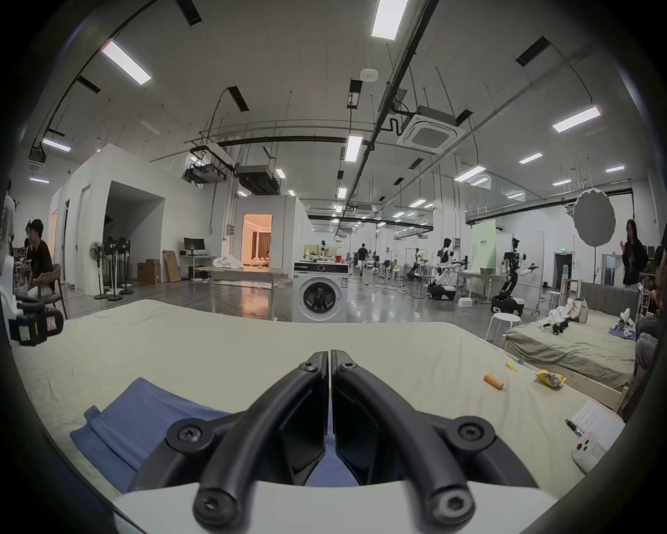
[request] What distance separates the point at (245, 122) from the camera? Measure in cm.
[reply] 494.7 cm
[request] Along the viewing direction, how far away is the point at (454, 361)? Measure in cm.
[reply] 57.2 cm
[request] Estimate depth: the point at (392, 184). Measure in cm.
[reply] 879.7 cm
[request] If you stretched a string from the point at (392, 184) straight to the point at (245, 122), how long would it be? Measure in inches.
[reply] 275.9 in
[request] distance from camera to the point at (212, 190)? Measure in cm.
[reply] 589.8 cm
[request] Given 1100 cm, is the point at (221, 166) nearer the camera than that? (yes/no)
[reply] yes
